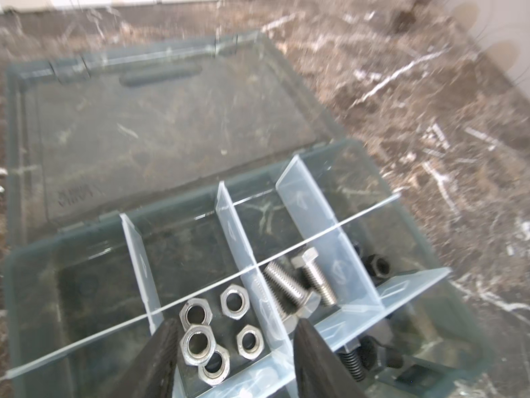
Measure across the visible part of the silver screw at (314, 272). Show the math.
Physical span ≈ 5.2 cm
Edge pixels: (301, 253), (336, 303)
Span in the image = √((336 - 301)² + (303 - 253)²) = 61 px
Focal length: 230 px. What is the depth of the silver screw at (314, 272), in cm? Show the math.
Distance from the camera = focal length · physical span / span in the image = 230 · 5.2 / 61 = 19.6 cm
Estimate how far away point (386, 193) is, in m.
0.213
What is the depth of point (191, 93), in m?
0.276
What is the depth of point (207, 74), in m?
0.291
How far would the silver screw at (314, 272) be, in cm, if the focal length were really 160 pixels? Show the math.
Distance from the camera = focal length · physical span / span in the image = 160 · 5.2 / 61 = 13.6 cm
